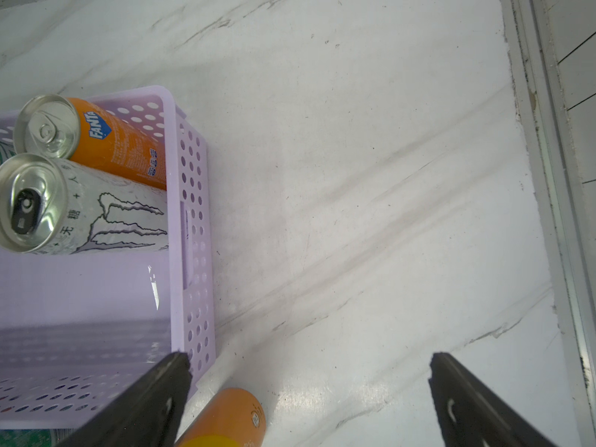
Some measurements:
What's the image-vertical offset of the slim can near (59, 207) from the gripper's line in the wrist camera?
3.2 cm up
From the end effector's own viewpoint, up or down to point at the orange can near (231, 424)?
Down
Could you tell me how far to the left or right the basket near (67, 325) is from the fingers?
28.7 cm left
Ignoring left-right and up-down, how far ahead of the fingers along the approach axis is the orange can near (231, 424)?
5.3 cm
Find the left/right offset of the orange can near (231, 424) relative to the tips of the gripper.
6.6 cm left
For the slim can near (59, 207), what's the left/right correction for the gripper?
14.5 cm left
How far should I advance the hand so its fingertips are level with the basket near (67, 325)?
14.8 cm
